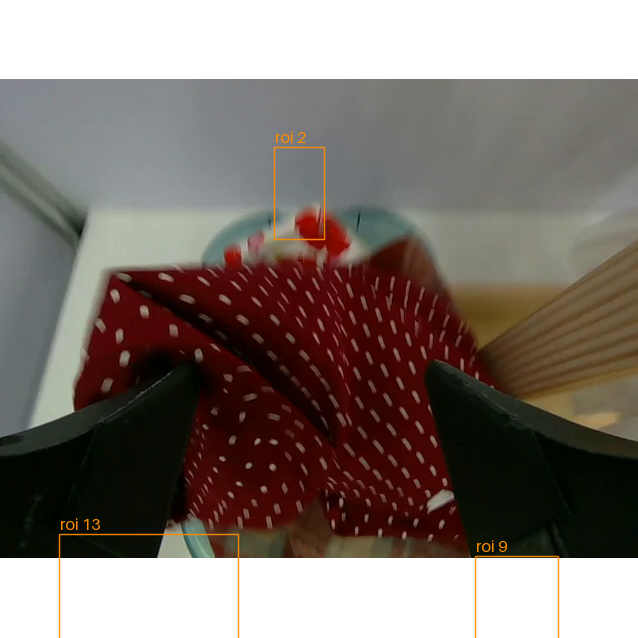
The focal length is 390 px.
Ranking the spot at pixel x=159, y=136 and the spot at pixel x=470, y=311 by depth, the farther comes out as the spot at pixel x=470, y=311.
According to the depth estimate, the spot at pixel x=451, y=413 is 4.9 inches from the camera.
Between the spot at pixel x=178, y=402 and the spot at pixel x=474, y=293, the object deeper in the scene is the spot at pixel x=474, y=293.
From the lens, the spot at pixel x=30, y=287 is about 19.3 inches away.
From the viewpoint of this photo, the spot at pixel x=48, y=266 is 20.4 inches away.
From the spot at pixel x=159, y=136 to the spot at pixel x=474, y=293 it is 15.6 inches.
